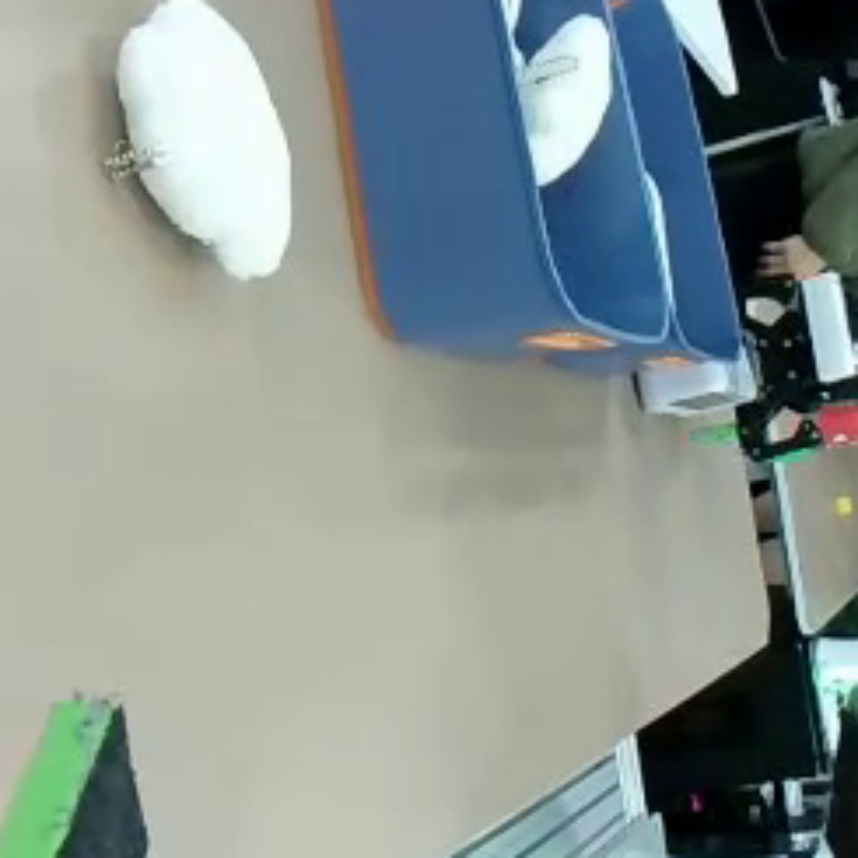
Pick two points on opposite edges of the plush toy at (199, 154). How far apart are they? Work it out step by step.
Physical size ≈ 6.1 cm
Opposite edges: (159, 204), (261, 79)
Size in pixels = √((261 − 159)² + (204 − 79)²) = 161 px
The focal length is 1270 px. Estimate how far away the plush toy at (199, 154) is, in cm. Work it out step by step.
Distance = focal length × physical size / size in pixels = 1270 × 6.1 / 161 = 48.1 cm
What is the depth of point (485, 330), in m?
0.592
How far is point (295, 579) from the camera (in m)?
0.545
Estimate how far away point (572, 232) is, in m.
0.751
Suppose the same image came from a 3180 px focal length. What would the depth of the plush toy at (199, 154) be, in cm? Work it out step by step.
Distance = focal length × physical size / size in pixels = 3180 × 6.1 / 161 = 120.5 cm
